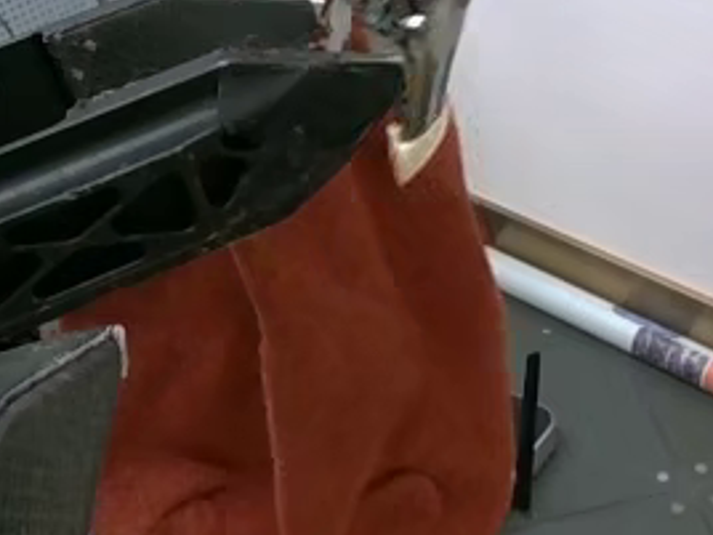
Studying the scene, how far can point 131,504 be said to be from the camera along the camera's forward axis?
0.32m

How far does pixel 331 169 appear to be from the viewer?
16.5 cm

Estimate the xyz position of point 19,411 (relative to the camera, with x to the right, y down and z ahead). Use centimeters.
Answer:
(-2.5, 1.1, 7.8)

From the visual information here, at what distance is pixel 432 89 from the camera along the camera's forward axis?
194 mm

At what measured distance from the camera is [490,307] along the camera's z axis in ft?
0.87

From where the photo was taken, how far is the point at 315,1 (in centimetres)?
18.9

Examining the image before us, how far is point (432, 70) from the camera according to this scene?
0.19 meters

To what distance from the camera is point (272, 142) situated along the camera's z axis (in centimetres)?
15.4

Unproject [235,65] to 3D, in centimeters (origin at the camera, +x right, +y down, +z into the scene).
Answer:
(-1.7, -2.9, 15.0)

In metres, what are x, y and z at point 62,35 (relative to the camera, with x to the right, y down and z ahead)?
(-0.051, -0.040, 0.182)

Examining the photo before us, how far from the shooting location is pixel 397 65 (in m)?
0.16

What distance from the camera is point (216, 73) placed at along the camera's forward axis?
0.15m
